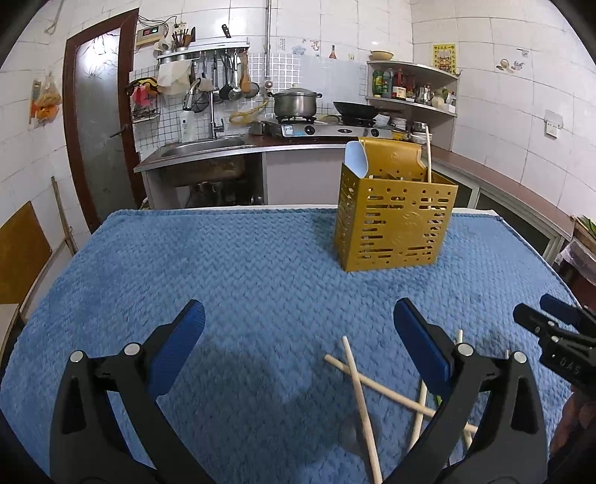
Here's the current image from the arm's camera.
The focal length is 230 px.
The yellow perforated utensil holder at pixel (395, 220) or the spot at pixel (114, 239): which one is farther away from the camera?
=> the spot at pixel (114, 239)
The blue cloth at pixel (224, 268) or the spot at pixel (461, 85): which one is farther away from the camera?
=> the spot at pixel (461, 85)
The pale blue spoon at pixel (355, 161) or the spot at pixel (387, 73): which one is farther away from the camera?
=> the spot at pixel (387, 73)
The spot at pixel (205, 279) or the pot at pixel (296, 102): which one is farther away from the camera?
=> the pot at pixel (296, 102)
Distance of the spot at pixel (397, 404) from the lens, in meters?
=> 0.147 m
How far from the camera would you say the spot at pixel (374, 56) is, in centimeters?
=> 129.6 cm
